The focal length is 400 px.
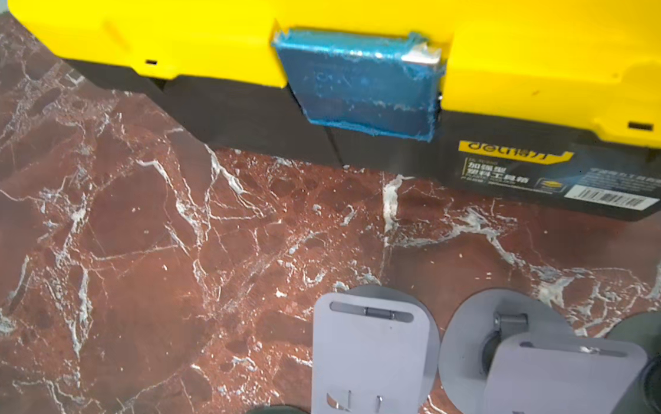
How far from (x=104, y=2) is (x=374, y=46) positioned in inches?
4.86

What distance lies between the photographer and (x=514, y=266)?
0.871ft

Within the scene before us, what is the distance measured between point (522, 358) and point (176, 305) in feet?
0.821

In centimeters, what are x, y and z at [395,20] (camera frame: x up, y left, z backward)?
(6.0, -2.3, -14.9)

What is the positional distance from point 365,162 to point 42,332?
301 millimetres

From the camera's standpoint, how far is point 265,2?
161 mm

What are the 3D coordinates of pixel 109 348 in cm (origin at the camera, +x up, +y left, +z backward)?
(-10.6, 17.8, -31.0)

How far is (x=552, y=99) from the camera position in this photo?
14.5 cm

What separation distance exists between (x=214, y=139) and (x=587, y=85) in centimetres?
25.6

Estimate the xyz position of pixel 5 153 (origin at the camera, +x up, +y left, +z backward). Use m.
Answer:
(0.046, 0.316, -0.395)

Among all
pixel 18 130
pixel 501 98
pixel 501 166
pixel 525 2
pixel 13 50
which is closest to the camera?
pixel 525 2

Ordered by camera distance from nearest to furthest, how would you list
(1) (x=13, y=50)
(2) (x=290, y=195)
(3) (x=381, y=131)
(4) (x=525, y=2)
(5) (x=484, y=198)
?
(4) (x=525, y=2)
(3) (x=381, y=131)
(5) (x=484, y=198)
(2) (x=290, y=195)
(1) (x=13, y=50)

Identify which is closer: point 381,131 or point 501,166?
point 381,131

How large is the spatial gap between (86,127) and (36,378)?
0.210 meters

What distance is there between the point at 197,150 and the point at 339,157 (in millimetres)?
132

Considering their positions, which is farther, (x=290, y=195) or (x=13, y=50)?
(x=13, y=50)

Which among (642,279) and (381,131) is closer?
(381,131)

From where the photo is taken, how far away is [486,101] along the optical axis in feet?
0.511

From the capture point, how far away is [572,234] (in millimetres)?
264

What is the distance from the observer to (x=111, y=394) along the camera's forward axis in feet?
0.979

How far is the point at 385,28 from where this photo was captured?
6.00 inches

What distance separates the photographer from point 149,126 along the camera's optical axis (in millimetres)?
366

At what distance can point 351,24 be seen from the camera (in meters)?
0.156
